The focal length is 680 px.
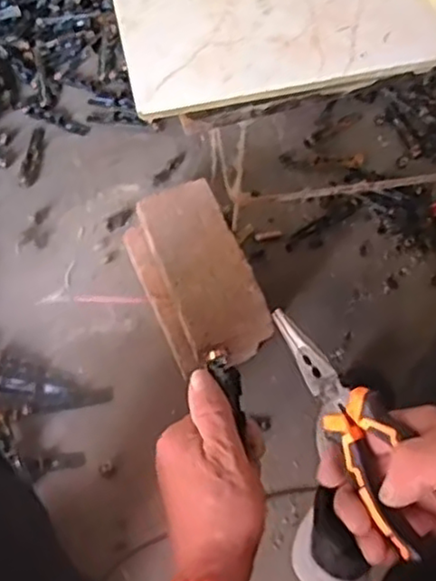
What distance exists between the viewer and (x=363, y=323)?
89.5 centimetres

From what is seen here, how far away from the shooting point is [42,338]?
86.9 cm

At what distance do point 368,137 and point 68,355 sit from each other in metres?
0.529

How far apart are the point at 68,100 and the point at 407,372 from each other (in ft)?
2.048

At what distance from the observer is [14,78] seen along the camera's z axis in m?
1.007

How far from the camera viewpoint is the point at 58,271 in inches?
35.82

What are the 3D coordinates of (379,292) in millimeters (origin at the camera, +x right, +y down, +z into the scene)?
(214, 3, 905)

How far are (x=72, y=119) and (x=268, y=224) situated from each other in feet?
1.087

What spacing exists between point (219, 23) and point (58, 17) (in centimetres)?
62.1

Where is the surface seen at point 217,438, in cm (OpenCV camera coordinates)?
(0.0, 8.6, 40.1)

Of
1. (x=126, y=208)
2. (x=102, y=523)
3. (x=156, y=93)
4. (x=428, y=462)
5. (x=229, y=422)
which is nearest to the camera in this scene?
(x=428, y=462)

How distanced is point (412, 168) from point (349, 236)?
0.464ft

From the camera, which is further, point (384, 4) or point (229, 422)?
point (384, 4)

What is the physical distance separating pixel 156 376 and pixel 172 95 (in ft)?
1.442

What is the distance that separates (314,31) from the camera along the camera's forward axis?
513 millimetres

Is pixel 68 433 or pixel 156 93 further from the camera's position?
pixel 68 433

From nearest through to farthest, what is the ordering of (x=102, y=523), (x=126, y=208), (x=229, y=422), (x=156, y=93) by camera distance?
(x=229, y=422) < (x=156, y=93) < (x=102, y=523) < (x=126, y=208)

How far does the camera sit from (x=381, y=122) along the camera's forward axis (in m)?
0.996

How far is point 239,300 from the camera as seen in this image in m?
0.803

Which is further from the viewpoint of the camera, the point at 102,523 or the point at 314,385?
the point at 102,523

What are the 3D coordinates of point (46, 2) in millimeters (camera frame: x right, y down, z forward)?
(-271, -455, 1048)

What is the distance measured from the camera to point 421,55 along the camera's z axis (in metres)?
0.515

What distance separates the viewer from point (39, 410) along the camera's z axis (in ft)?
2.727
